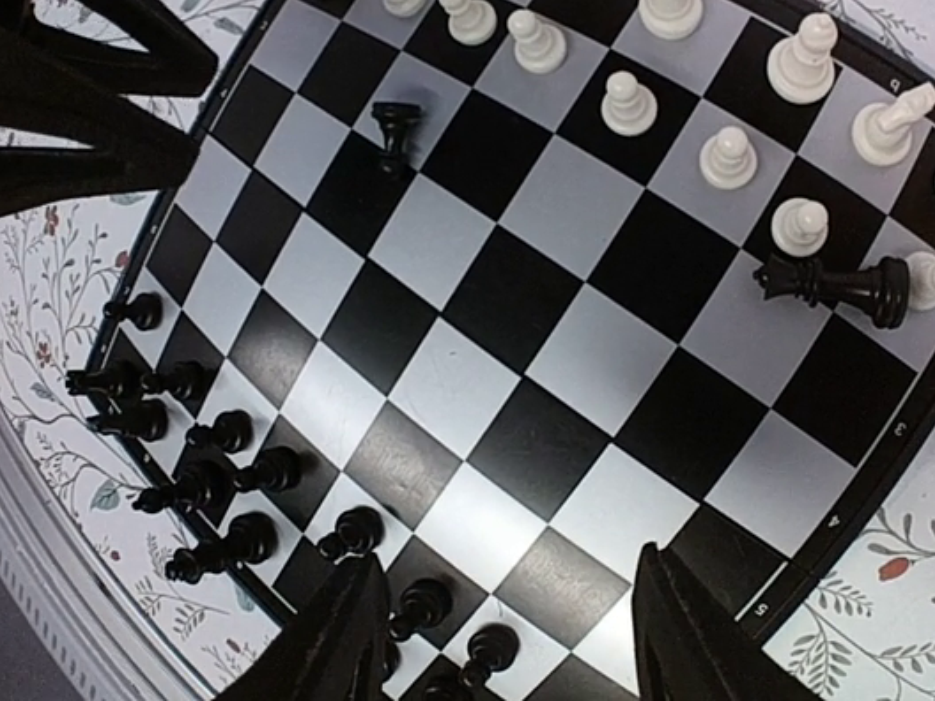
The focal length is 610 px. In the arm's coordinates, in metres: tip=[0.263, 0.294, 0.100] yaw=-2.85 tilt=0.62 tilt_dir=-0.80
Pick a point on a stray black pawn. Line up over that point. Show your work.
Stray black pawn: pixel (144, 310)
Going straight down, the gripper lands at: (588, 480)
Error right in the picture ≈ -0.175 m
Error up in the picture ≈ 0.053 m
Picture right, in the arm's axes = (cos(yaw), sin(yaw)) = (cos(-2.85), sin(-2.85)) = (-0.958, -0.287)
Picture up, in the arm's axes = (-sin(yaw), cos(yaw)) = (0.287, -0.958)
Move = error right × picture right + error up × picture up = -0.175 × (-0.958, -0.287) + 0.053 × (0.287, -0.958) = (0.183, -0.001) m
Target = tip + move = (0.263, 0.294) + (0.183, -0.001) = (0.446, 0.293) m
Distance to move = √(0.183² + (-0.001)²) = 0.183 m
Lined up before the move (within 0.02 m)? 0.183 ≥ 0.02, so no
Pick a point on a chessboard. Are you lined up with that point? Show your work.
Chessboard: pixel (514, 342)
Going straight down, the gripper lands at: (588, 480)
Error right in the picture ≈ -0.021 m
Error up in the picture ≈ 0.040 m
Picture right, in the arm's axes = (cos(yaw), sin(yaw)) = (cos(-2.85), sin(-2.85)) = (-0.958, -0.287)
Picture up, in the arm's axes = (-sin(yaw), cos(yaw)) = (0.287, -0.958)
Move = error right × picture right + error up × picture up = -0.021 × (-0.958, -0.287) + 0.040 × (0.287, -0.958) = (0.032, -0.032) m
Target = tip + move = (0.263, 0.294) + (0.032, -0.032) = (0.295, 0.262) m
Distance to move = √(0.032² + (-0.032)²) = 0.045 m
Lined up (within 0.02 m)? 0.045 ≥ 0.02, so no
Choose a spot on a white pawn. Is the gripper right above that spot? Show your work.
White pawn: pixel (801, 68)
Going straight down, the gripper lands at: (588, 480)
Error right in the picture ≈ 0.065 m
Error up in the picture ≈ 0.109 m
Picture right, in the arm's axes = (cos(yaw), sin(yaw)) = (cos(-2.85), sin(-2.85)) = (-0.958, -0.287)
Picture up, in the arm's axes = (-sin(yaw), cos(yaw)) = (0.287, -0.958)
Move = error right × picture right + error up × picture up = 0.065 × (-0.958, -0.287) + 0.109 × (0.287, -0.958) = (-0.031, -0.123) m
Target = tip + move = (0.263, 0.294) + (-0.031, -0.123) = (0.232, 0.171) m
Distance to move = √((-0.031)² + (-0.123)²) = 0.127 m
Lined up (within 0.02 m)? 0.127 ≥ 0.02, so no
